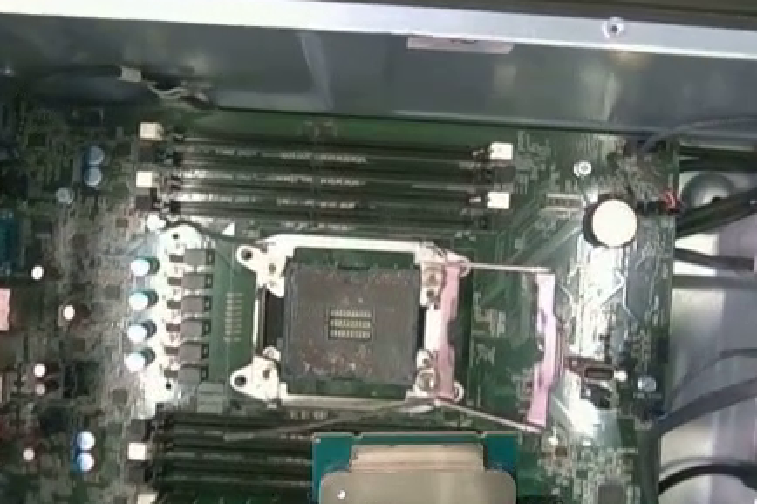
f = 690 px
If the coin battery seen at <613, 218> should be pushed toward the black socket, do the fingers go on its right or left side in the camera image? Right.
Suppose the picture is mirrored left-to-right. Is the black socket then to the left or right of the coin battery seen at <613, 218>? Right.
